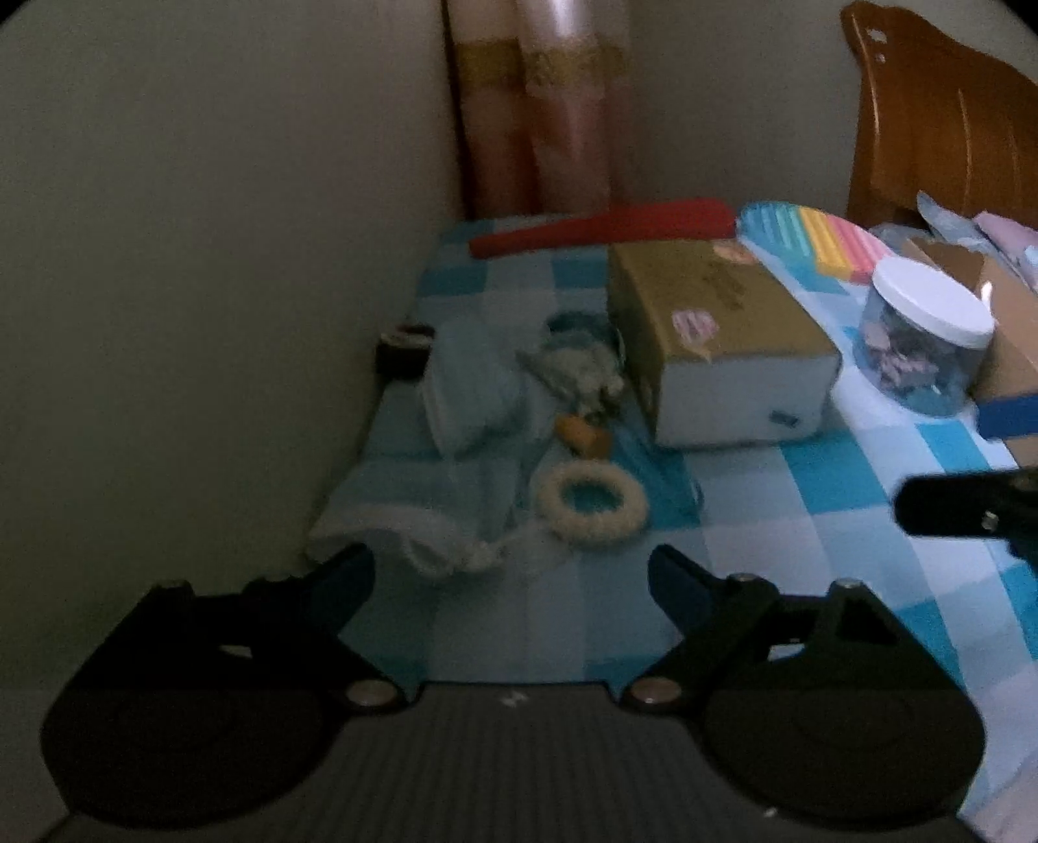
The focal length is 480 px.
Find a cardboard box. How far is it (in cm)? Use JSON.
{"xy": [730, 361], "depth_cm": 18.9}
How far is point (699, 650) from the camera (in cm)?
6.6
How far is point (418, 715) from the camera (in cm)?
5.1
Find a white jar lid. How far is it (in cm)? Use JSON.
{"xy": [913, 288], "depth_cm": 21.2}
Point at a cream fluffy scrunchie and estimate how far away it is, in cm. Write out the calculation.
Pixel: (582, 528)
Edge pixels: (537, 502), (647, 502)
Size in pixels = 647 - 537 = 110 px
Actual size ≈ 4.6 cm
Distance from the camera = focal length * actual size / size in pixels = 480 * 4.6 / 110 = 20.1 cm
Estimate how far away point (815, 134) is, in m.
0.857
